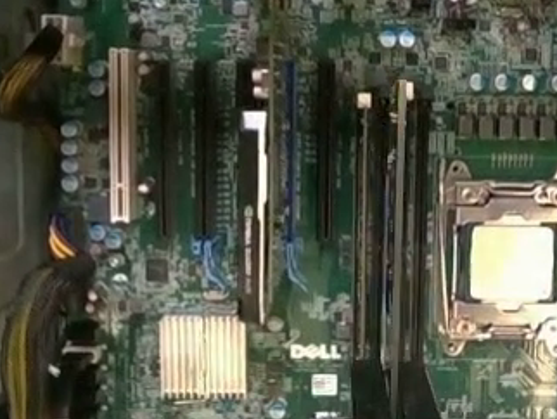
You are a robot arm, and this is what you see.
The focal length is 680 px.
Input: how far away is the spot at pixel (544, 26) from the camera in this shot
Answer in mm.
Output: 329
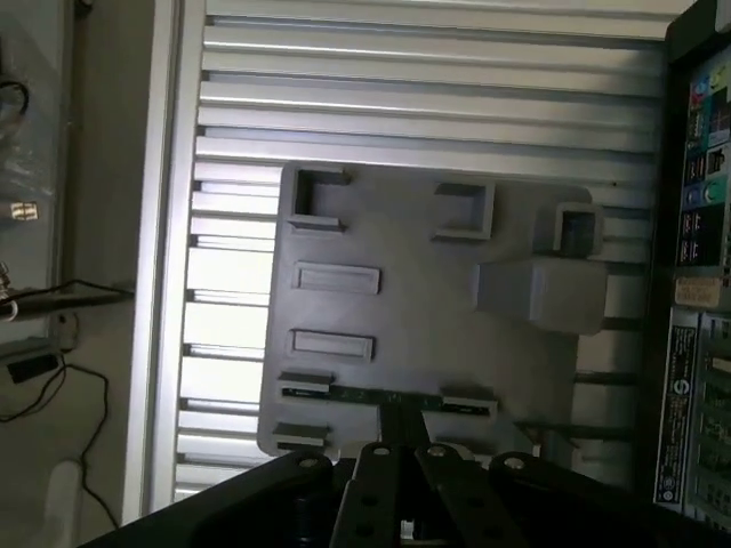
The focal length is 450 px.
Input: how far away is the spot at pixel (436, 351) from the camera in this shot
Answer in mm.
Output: 312
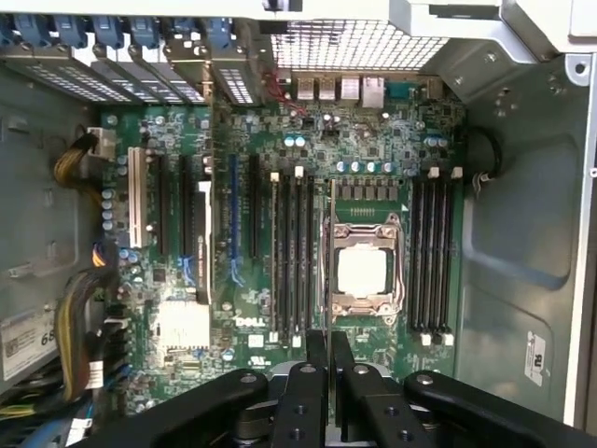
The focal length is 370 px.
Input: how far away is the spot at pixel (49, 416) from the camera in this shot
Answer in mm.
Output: 286
